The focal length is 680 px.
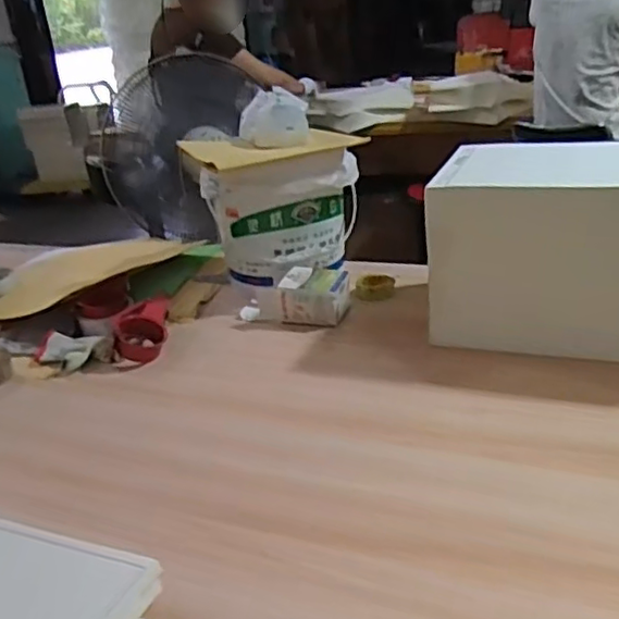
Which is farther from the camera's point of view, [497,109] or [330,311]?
[497,109]

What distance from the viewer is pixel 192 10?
2296mm

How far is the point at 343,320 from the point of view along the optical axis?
1.066 m

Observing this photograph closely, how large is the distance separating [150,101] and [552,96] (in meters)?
1.291

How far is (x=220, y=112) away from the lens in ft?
7.466

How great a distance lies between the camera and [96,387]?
943mm

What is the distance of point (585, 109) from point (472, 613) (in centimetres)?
179.1

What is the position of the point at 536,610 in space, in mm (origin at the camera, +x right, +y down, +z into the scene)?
(188, 249, 566)

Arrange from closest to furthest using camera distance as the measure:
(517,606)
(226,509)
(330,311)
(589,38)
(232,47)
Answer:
(517,606) → (226,509) → (330,311) → (589,38) → (232,47)

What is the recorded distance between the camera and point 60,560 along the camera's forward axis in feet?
1.931

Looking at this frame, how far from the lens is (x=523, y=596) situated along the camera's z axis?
22.85 inches

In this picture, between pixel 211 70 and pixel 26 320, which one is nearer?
pixel 26 320

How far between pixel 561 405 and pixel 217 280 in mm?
756

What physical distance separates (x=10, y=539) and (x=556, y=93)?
1.944 meters

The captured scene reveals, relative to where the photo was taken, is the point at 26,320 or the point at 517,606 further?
the point at 26,320

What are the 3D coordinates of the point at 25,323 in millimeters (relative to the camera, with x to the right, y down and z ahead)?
(-433, 21, 1045)

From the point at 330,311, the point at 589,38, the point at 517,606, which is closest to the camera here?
the point at 517,606

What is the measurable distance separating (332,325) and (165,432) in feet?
1.001

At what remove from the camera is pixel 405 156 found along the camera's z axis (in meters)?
2.432

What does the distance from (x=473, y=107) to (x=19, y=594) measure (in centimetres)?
204.3

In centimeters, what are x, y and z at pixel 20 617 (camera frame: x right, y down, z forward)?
(-23.3, 24.8, 55.5)

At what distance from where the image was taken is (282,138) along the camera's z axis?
3.678 ft

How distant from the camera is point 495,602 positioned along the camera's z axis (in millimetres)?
581
